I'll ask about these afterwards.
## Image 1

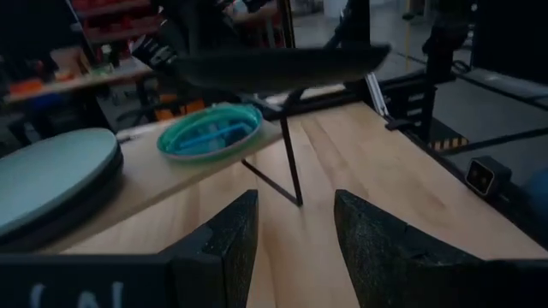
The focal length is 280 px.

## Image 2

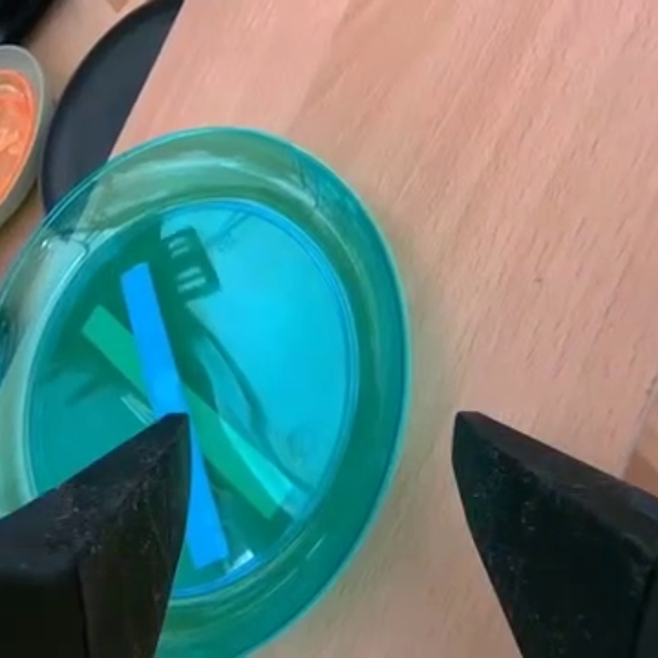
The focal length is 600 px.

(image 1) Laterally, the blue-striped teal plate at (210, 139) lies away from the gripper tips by 10.8 cm to the left.
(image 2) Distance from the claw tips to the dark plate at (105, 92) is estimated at 41.2 cm.
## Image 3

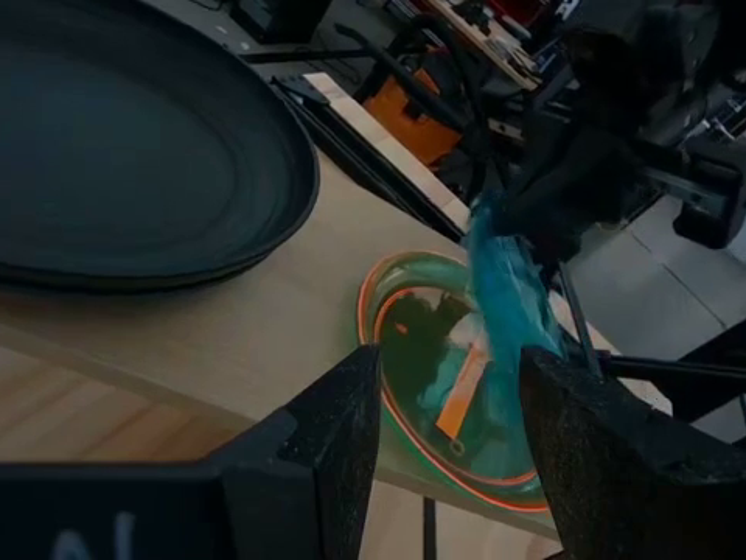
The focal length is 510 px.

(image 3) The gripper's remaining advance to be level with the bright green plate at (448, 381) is 13.3 cm.
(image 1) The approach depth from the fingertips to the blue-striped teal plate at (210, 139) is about 29.4 cm.
